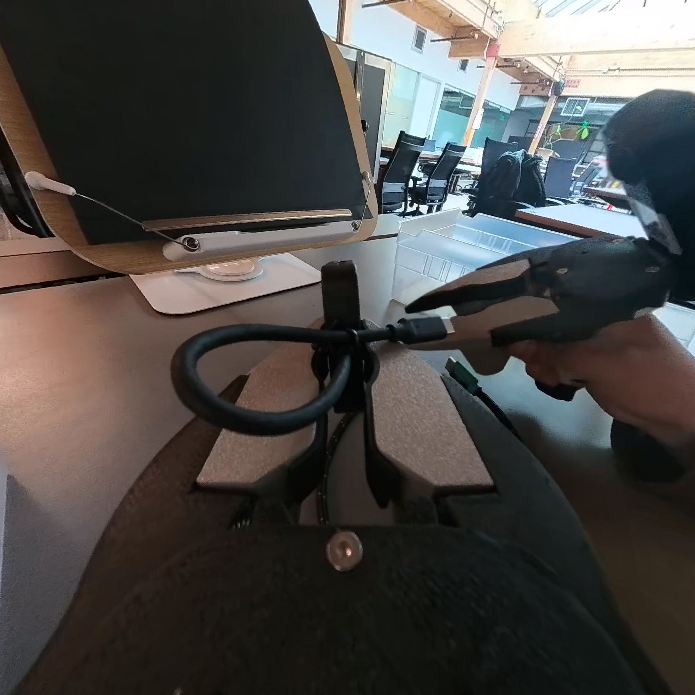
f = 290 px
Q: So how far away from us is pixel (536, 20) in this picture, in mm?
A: ~4998 millimeters
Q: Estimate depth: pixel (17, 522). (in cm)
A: ~14.8 centimeters
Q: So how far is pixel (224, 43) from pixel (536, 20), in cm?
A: ~787.6 centimeters
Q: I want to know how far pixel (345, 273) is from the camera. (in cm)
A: ~11.1 centimeters
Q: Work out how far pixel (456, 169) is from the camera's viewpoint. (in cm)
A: ~395.6 centimeters
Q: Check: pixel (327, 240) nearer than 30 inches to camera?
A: Yes
